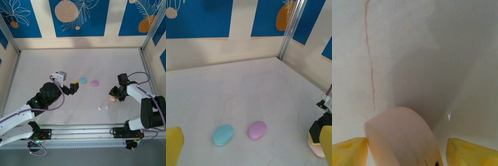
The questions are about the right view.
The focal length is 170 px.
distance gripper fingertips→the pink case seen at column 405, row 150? 28 mm
